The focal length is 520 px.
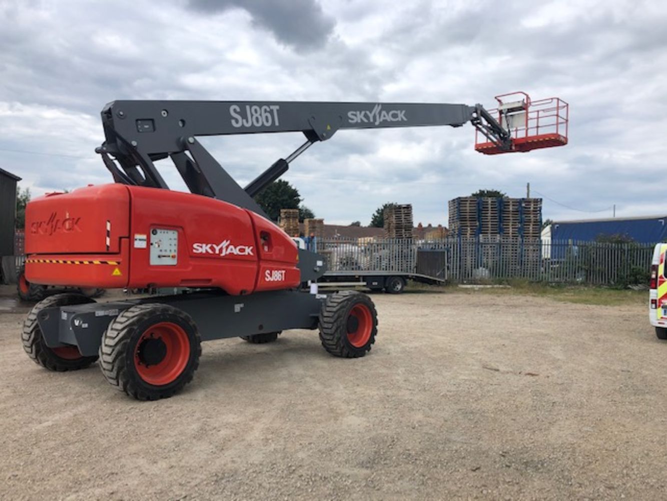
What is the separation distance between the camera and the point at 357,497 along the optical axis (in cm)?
339

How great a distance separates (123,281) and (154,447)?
1.82 meters

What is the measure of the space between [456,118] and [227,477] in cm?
1010

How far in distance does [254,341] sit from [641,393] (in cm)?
558

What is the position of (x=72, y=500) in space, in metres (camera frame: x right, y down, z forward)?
(-1.65, 1.58, 3.30)

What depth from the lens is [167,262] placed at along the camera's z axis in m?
5.65

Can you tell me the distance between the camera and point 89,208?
5395 mm

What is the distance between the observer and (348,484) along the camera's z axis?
357 cm

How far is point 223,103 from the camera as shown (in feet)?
24.3

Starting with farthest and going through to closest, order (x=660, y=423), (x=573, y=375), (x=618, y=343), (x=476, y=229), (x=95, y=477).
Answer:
1. (x=476, y=229)
2. (x=618, y=343)
3. (x=573, y=375)
4. (x=660, y=423)
5. (x=95, y=477)

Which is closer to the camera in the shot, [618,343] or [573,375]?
[573,375]

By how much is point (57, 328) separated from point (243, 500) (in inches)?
151

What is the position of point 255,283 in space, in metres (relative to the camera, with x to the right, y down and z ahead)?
(-0.99, 0.43, 6.66)

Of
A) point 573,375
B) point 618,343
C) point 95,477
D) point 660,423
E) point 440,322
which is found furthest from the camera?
point 440,322

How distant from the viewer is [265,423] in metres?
4.75

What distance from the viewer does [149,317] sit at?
5309mm

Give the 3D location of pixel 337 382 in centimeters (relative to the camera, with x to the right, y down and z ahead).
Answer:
(5, 157, 622)

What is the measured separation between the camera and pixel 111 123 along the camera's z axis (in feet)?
21.1

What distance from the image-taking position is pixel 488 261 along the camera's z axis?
21781 mm

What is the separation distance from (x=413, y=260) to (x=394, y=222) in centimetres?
207

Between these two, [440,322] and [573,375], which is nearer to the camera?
[573,375]

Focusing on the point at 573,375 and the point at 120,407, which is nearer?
the point at 120,407

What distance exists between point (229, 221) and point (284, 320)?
1817 millimetres
